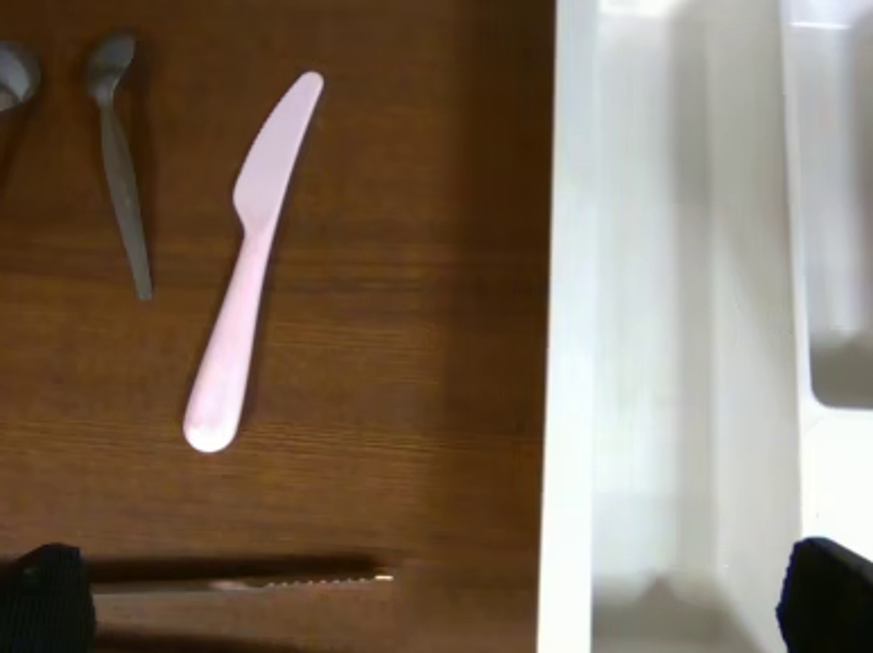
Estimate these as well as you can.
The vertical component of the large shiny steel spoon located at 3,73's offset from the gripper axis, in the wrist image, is three centimetres up.
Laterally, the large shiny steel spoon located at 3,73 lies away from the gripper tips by nineteen centimetres left.
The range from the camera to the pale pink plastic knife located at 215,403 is thirty centimetres.
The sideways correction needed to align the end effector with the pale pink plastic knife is nine centimetres left.
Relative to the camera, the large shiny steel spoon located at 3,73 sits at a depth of thirty-two centimetres.
